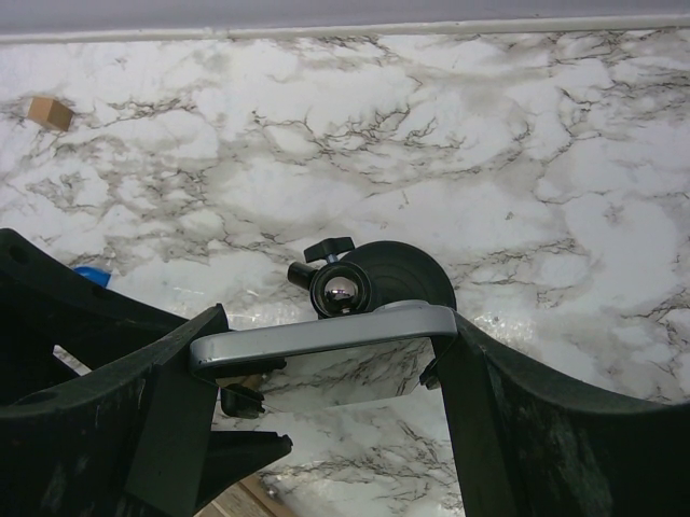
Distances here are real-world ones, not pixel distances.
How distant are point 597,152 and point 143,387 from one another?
372 millimetres

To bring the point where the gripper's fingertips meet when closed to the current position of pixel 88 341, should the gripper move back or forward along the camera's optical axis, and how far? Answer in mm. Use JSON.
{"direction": "forward", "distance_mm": 23}

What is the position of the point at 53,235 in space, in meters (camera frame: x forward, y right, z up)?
(0.425, -0.299, 0.026)

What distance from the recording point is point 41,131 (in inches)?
17.66

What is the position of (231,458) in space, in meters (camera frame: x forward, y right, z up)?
(0.162, -0.045, -0.076)

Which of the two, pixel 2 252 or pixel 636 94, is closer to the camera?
pixel 2 252

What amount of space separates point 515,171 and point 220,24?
0.326m

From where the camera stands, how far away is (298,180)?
0.386 metres

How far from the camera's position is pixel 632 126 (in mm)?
340

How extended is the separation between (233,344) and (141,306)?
0.099 meters

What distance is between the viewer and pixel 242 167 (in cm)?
39.8

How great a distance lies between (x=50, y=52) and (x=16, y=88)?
55mm

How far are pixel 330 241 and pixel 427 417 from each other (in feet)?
0.675

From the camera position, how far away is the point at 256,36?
419 millimetres

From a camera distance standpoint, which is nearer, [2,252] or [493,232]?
[2,252]

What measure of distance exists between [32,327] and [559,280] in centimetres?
33.6

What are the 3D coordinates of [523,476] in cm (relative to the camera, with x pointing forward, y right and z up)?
(7.0, 2.9, -3.6)

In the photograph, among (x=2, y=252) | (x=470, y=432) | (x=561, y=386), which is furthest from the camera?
(x=2, y=252)

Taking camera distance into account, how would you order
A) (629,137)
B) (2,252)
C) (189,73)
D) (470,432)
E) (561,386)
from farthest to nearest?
1. (189,73)
2. (629,137)
3. (2,252)
4. (470,432)
5. (561,386)

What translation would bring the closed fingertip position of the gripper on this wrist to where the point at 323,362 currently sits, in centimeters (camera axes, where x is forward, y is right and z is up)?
(-2.8, -0.1, -0.9)

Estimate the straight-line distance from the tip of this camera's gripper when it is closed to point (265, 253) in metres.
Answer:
0.243

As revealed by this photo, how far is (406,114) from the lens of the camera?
37.7 cm

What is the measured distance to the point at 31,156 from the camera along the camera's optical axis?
446 millimetres

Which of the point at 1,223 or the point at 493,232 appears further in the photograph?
the point at 1,223

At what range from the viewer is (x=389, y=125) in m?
0.378

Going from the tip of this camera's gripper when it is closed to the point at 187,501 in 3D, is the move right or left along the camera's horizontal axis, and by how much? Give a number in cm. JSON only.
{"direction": "left", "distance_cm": 3.6}

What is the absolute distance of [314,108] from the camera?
394mm
